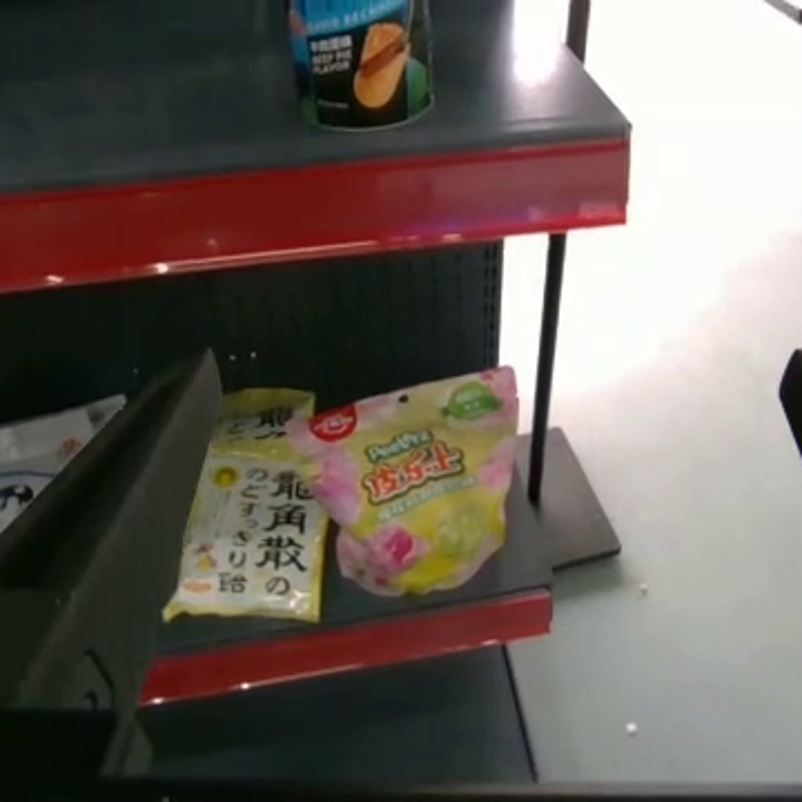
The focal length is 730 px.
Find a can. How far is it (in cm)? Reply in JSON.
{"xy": [362, 45], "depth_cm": 31.4}
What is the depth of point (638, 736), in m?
1.043
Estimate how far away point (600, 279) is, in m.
1.797
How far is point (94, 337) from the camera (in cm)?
73.6
